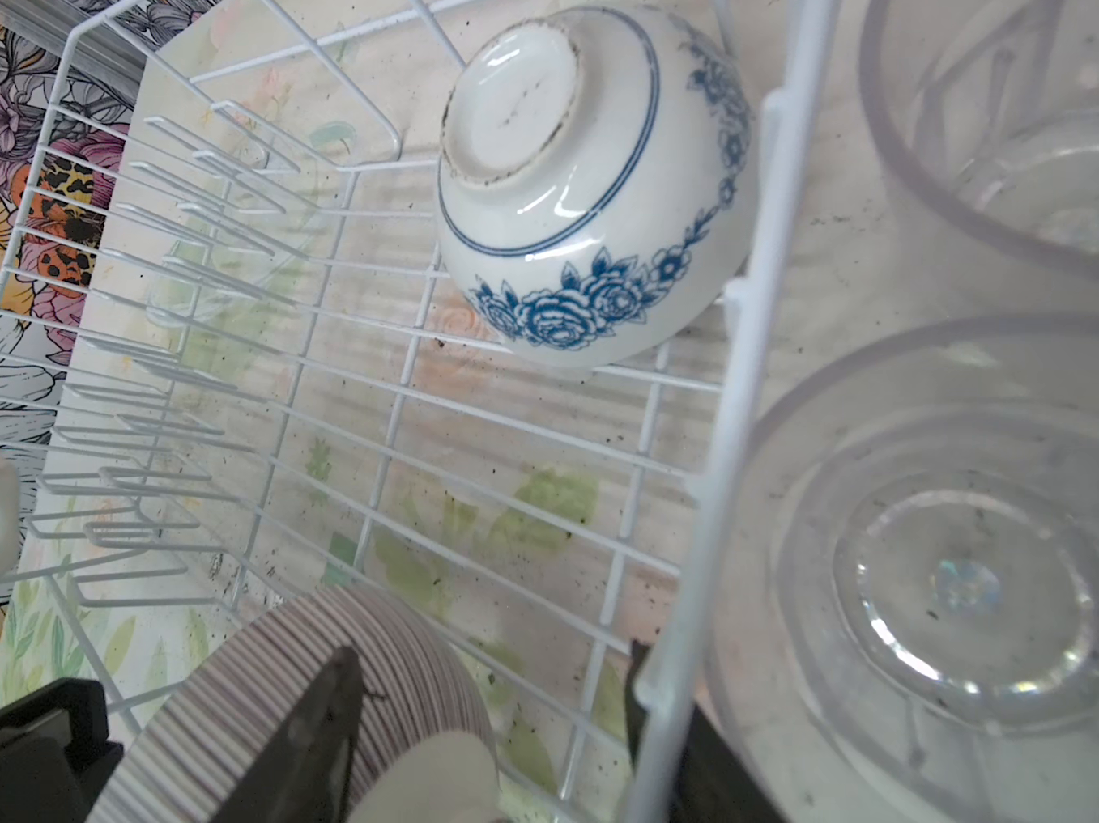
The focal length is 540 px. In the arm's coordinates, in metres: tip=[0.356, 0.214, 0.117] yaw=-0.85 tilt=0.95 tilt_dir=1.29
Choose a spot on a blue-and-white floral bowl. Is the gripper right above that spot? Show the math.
Blue-and-white floral bowl: at (596, 184)
Spot straight below the gripper: (682, 610)
Offset right in the picture ≈ 0.013 m (as if seen from straight overhead; perspective puts the point's pixel left of the landing spot)
Offset up in the picture ≈ 0.104 m
Picture right, in the arm's axes = (cos(yaw), sin(yaw)) = (cos(-0.85), sin(-0.85)) = (0.660, -0.751)
Picture up, in the arm's axes = (-sin(yaw), cos(yaw)) = (0.751, 0.660)
Move = offset right × picture right + offset up × picture up = 0.013 × (0.660, -0.751) + 0.104 × (0.751, 0.660) = (0.087, 0.059) m
Target = tip + move = (0.356, 0.214) + (0.087, 0.059) = (0.443, 0.273) m
Length of the move = √(0.087² + 0.059²) = 0.105 m
Lined up (within 0.02 m)? 0.105 ≥ 0.02, so no
